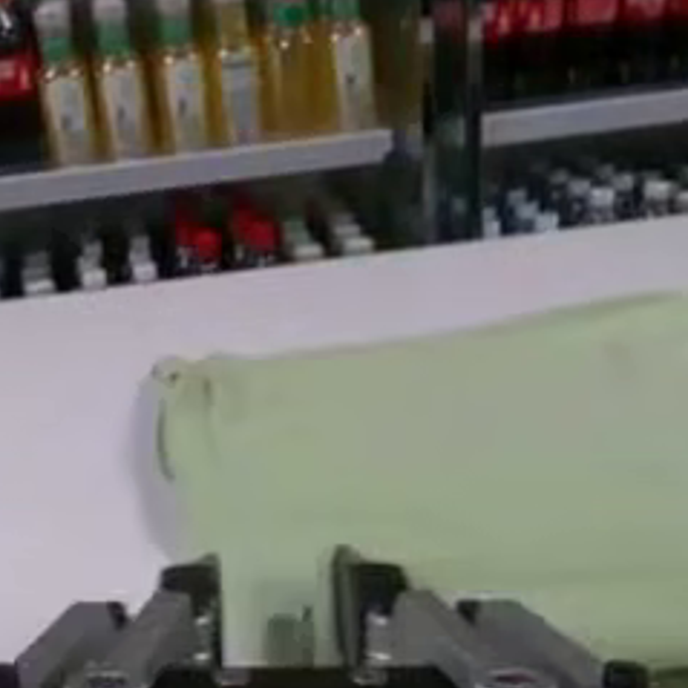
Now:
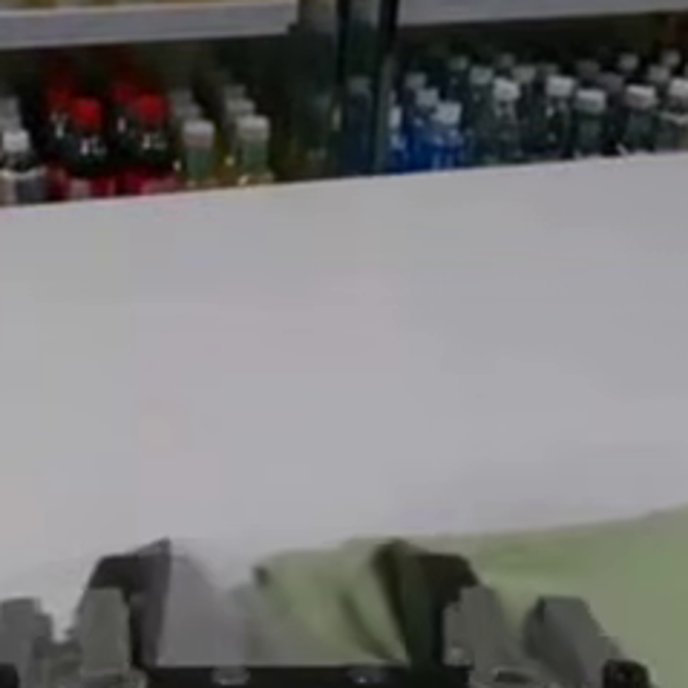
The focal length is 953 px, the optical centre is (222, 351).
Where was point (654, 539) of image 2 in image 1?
[543, 473]
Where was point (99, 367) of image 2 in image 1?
[140, 382]
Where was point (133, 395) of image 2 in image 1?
[161, 398]
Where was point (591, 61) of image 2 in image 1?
out of view
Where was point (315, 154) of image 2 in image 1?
hidden
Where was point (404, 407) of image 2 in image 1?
[368, 398]
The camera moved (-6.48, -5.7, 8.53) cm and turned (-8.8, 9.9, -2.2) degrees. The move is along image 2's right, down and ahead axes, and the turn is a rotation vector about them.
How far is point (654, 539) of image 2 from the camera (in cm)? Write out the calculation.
Match in image 1: (543, 473)
Lens distortion: small
Corrected for the turn = (543, 473) rotated by (8.8, -9.9, 2.2) degrees = (364, 332)
Shift in x = 364 - 654 = -290 px
Pixels from centre = 364 - 222 = 142 px
Depth = (focal length × move right - pixels from centre × move ahead) / shift = (953 × (-6.48) - 142 × 8.53) / (-290) = (-6175.44 - 1211.26) / (-290) = -7386.7 / (-290) = 25.5 cm
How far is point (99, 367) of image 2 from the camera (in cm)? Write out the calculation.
Match in image 1: (140, 382)
Lens distortion: small
Corrected for the turn = (140, 382) rotated by (8.8, -9.9, 2.2) degrees = (-30, 227)
Shift in y = 227 - 367 = -140 px
Pixels from centre = 227 - 351 = -124 px
Depth = (focal length × move down - pixels from centre × move ahead) / shift = (953 × (-5.7) - (-124) × 8.53) / (-140) = (-5432.1 - (-1057.72)) / (-140) = -4374.38 / (-140) = 31.2 cm
